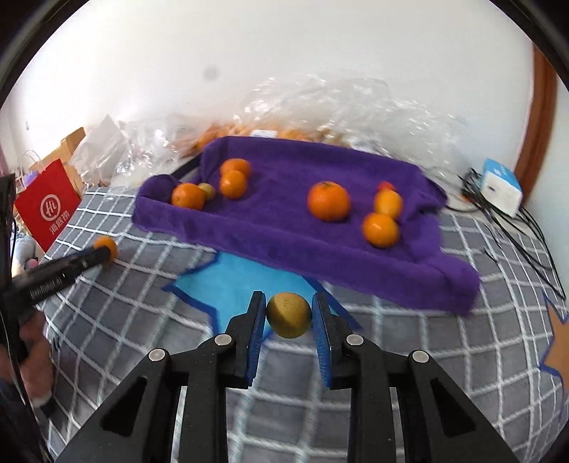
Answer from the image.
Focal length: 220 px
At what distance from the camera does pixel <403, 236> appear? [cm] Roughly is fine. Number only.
21
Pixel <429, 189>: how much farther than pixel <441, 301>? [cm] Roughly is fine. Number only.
8
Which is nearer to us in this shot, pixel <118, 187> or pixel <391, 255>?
pixel <391, 255>
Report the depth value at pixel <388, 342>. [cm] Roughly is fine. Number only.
14
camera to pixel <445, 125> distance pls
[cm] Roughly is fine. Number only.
26
